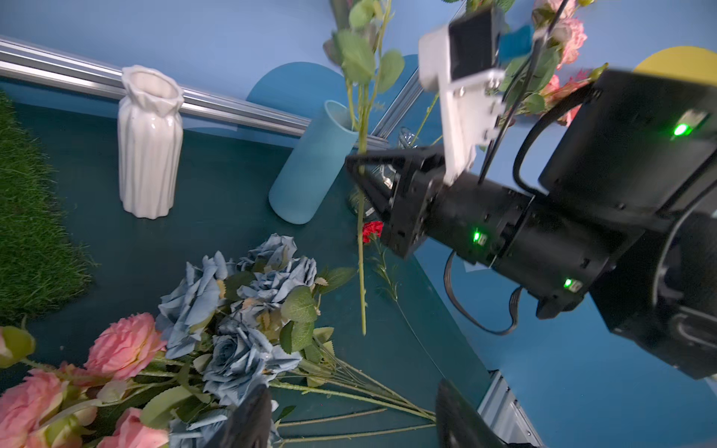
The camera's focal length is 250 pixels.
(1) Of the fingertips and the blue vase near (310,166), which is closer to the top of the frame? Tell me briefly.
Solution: The blue vase near (310,166) is nearer the top of the frame than the fingertips.
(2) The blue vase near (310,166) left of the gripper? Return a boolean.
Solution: True
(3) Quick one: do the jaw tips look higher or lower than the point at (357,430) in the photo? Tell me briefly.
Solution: In the photo, the jaw tips appear higher than the point at (357,430).
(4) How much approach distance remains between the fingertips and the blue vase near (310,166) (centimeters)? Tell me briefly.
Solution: Roughly 36 cm.
